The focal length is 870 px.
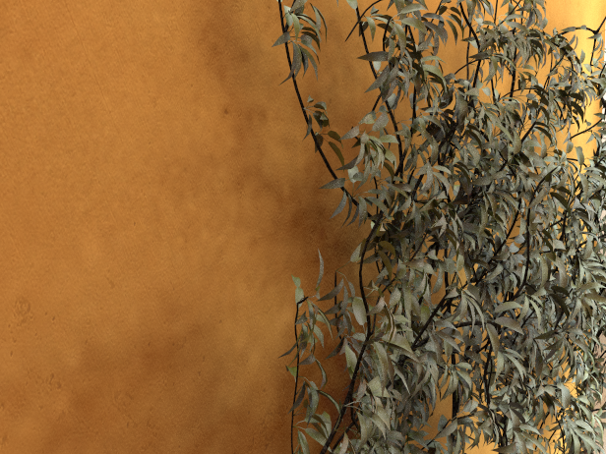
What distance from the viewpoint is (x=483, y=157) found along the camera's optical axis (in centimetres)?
248

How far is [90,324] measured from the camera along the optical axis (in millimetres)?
1687

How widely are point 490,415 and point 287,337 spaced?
522mm

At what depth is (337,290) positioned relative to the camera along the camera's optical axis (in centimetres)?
186

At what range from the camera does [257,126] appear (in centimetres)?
206

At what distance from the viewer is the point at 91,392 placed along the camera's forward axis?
1.70m

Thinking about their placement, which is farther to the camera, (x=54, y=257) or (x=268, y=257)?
(x=268, y=257)

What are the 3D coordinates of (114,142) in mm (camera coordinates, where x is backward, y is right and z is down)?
(-1706, -372, -166)

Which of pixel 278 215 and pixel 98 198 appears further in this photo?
pixel 278 215

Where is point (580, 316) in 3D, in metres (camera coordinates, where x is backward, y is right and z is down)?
(-2.36, 0.74, 0.24)

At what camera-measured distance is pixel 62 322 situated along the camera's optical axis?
1.63m

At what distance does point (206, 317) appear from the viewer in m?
1.96

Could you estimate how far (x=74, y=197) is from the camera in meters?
1.63

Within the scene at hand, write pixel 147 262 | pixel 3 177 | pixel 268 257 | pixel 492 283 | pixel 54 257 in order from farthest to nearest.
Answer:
pixel 492 283 → pixel 268 257 → pixel 147 262 → pixel 54 257 → pixel 3 177

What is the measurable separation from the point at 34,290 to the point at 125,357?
27 centimetres

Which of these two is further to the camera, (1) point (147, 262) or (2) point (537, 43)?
(2) point (537, 43)

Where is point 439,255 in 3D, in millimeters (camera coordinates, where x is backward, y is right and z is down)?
(-2854, 441, 93)

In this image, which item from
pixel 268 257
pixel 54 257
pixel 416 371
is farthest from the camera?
pixel 268 257

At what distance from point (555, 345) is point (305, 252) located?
0.69m

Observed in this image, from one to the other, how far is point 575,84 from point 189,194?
5.16 feet

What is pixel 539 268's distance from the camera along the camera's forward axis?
2718 mm

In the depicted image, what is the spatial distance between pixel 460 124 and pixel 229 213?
2.23 ft

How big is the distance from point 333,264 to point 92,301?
831mm
